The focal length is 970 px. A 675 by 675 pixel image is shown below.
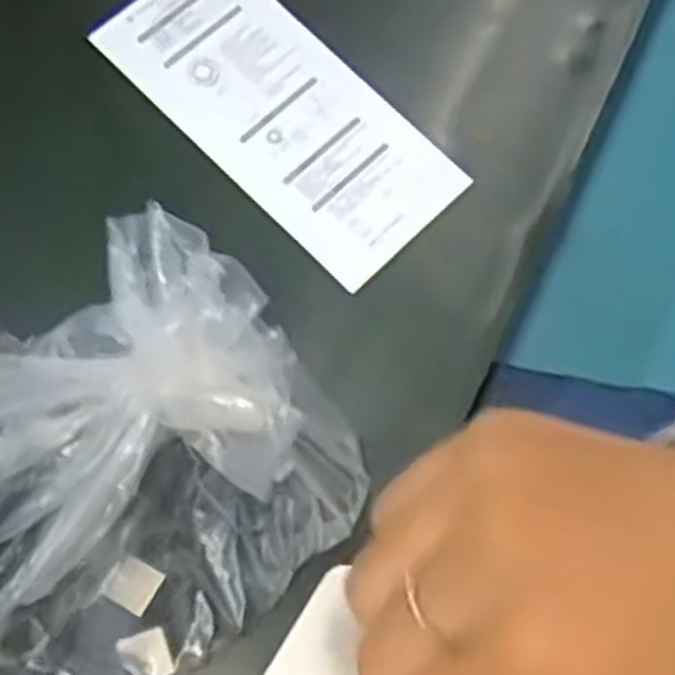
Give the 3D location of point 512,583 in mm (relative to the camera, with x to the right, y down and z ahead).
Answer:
(32, 45, 179)

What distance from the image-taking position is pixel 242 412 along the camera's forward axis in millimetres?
225

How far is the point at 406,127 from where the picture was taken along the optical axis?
1.032 ft

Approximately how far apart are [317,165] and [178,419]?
0.116 metres

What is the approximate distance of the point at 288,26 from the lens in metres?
0.323

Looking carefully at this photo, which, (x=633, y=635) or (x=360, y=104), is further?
(x=360, y=104)

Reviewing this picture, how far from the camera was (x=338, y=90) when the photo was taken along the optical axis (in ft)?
1.043

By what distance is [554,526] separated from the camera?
18.9 cm

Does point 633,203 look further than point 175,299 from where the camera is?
Yes

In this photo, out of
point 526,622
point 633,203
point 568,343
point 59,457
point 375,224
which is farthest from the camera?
point 568,343

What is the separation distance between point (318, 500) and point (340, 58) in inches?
5.76

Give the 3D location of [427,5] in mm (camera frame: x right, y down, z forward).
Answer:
(31, -114, 334)

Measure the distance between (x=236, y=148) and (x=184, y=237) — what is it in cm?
9.3

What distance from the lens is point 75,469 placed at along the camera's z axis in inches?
8.52

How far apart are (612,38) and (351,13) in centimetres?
8.8

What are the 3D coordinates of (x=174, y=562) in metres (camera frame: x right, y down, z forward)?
(-0.045, 0.062, 0.268)

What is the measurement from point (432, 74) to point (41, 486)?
7.49 inches

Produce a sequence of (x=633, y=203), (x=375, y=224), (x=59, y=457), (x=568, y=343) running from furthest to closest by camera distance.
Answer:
(x=568, y=343) > (x=633, y=203) > (x=375, y=224) > (x=59, y=457)

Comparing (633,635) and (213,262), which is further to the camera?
(213,262)

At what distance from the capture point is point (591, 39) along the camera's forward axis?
32.9 centimetres

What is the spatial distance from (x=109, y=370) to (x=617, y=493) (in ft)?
0.378

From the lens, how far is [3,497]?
208 millimetres

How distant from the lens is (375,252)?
30.0 cm
